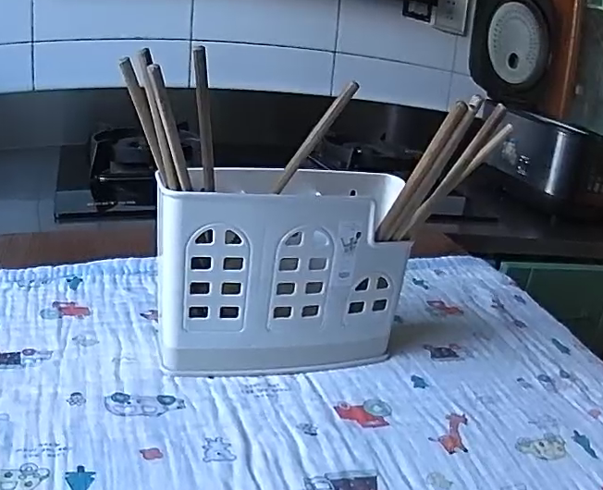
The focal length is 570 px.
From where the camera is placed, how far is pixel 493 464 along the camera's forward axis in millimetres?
364

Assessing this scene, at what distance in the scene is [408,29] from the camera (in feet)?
4.291

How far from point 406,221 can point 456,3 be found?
1.124 meters

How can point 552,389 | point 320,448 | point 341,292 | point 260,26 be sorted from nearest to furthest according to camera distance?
point 320,448 → point 341,292 → point 552,389 → point 260,26

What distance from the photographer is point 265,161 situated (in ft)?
3.648

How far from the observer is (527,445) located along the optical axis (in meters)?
0.390

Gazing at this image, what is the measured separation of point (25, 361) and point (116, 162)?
1.854 ft

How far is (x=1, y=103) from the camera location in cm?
103.1

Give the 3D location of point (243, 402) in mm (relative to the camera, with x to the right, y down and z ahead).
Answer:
(-40, 111, 392)

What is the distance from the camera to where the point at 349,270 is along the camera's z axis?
42.2 cm

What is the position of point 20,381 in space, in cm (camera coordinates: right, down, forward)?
(-20.5, 9.7, 37.3)

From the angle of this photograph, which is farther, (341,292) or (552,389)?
(552,389)

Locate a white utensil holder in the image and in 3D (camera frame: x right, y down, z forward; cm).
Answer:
(280, 273), at (-1.5, 2.0, 40.2)

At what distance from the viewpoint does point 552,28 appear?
1.248 m

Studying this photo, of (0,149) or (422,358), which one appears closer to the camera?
(422,358)

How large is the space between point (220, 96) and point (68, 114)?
1.050 ft

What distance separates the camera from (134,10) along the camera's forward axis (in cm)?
108.7

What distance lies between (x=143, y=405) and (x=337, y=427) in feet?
0.443
